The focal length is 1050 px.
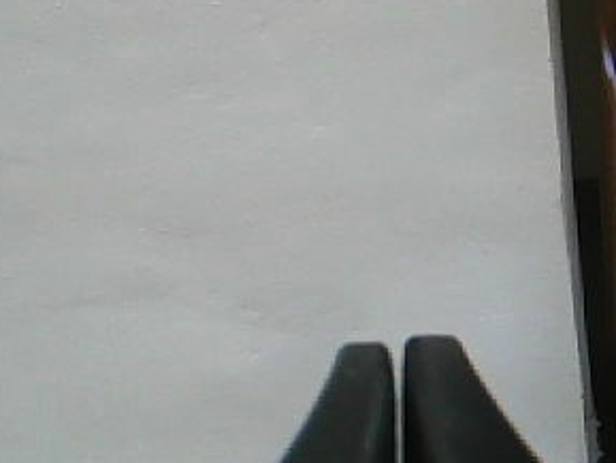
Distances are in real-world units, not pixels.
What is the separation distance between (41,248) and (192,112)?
172 millimetres

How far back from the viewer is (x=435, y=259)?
843 millimetres

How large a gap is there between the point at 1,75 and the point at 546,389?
0.510m

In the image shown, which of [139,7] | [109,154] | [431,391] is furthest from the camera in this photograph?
[109,154]

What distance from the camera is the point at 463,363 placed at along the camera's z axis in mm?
114

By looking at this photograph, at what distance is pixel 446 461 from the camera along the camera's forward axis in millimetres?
91

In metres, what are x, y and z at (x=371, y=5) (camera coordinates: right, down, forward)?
(0.044, -0.157, 0.727)

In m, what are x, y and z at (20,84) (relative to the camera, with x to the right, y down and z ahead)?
(-0.204, -0.106, 0.771)

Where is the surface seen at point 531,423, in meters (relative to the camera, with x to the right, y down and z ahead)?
(0.197, 0.168, 0.936)

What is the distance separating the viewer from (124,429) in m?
0.948

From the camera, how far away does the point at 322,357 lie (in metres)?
0.901

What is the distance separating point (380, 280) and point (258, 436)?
195mm

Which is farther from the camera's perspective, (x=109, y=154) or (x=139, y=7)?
(x=109, y=154)

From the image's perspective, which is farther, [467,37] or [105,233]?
[105,233]

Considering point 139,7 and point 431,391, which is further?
point 139,7

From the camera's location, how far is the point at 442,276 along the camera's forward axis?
853 mm

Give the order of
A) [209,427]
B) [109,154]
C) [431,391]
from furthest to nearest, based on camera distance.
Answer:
[209,427] → [109,154] → [431,391]

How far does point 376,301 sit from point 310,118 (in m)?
0.175

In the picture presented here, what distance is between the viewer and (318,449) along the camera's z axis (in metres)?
0.094

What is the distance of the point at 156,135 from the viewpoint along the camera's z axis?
2.593 ft

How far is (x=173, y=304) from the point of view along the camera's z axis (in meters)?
0.874

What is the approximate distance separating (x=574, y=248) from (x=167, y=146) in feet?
1.086

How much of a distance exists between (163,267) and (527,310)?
0.296 m
